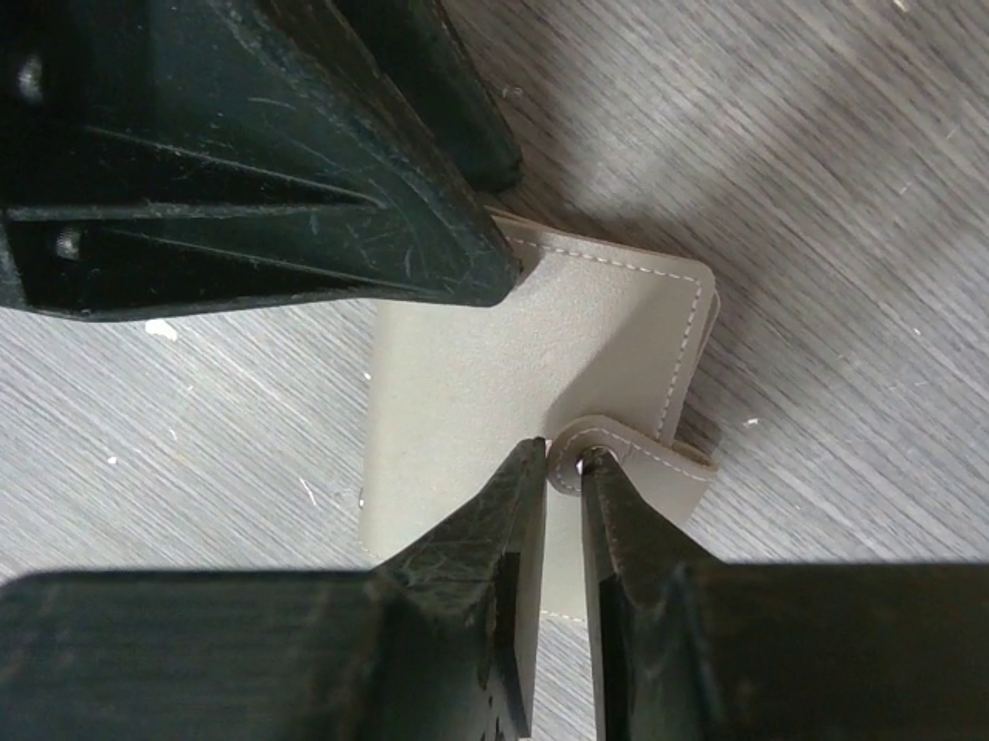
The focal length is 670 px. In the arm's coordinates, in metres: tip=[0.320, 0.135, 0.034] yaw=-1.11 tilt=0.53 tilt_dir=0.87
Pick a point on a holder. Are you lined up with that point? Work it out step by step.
Holder: at (532, 355)
Going straight down, the gripper lands at: (561, 458)
Gap right in the picture ~ -0.008 m
Gap up in the picture ~ 0.022 m
Picture right, in the arm's axes = (cos(yaw), sin(yaw)) = (cos(-1.11), sin(-1.11)) = (0.445, -0.896)
Picture up, in the arm's axes = (-sin(yaw), cos(yaw)) = (0.896, 0.445)
Move = gap right * picture right + gap up * picture up = -0.008 * (0.445, -0.896) + 0.022 * (0.896, 0.445) = (0.016, 0.017) m
Target = tip + move = (0.320, 0.135) + (0.016, 0.017) = (0.336, 0.152) m
Length of the move = sqrt(0.016**2 + 0.017**2) = 0.023 m
Lined up (within 0.02 m)? 0.023 >= 0.02, so no
